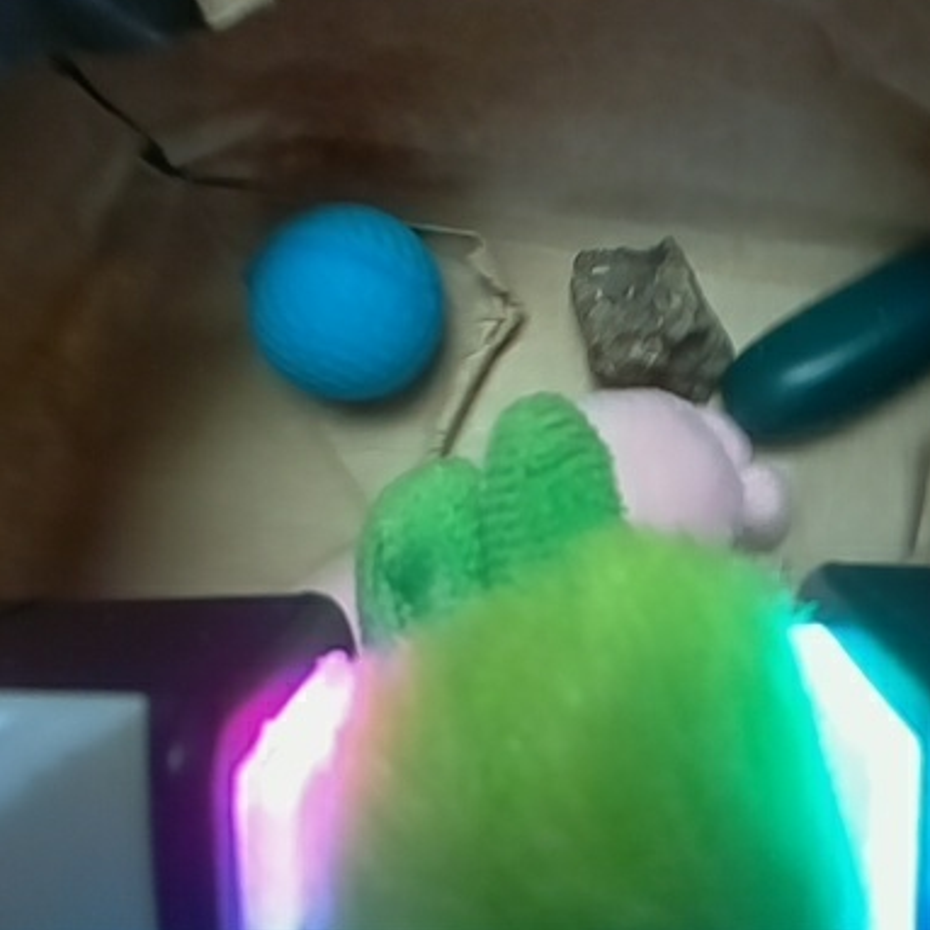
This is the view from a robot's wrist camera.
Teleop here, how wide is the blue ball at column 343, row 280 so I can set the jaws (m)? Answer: About 0.041m, judging by the image.
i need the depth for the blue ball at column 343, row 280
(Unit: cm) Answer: Close to 16.2cm.
